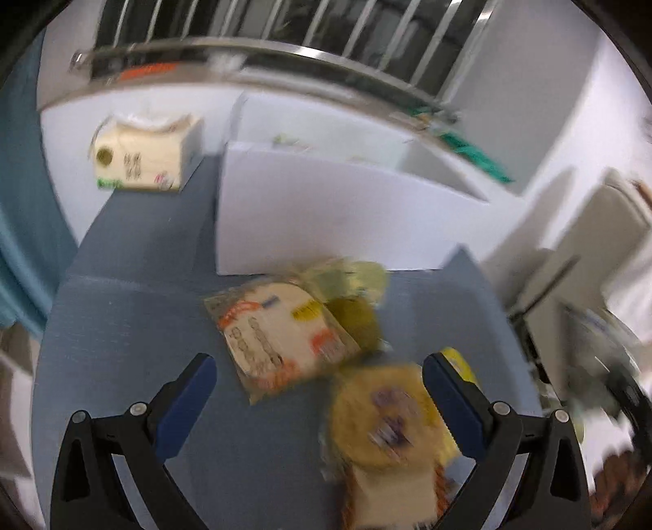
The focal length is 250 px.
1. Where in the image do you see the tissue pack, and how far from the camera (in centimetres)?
(143, 159), 20.3 cm
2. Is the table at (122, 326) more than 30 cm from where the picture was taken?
no
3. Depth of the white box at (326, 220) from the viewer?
around 18.8 cm
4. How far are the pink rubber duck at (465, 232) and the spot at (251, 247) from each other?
no pink rubber duck in this image
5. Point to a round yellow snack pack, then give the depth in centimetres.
(383, 416), 14.3 cm
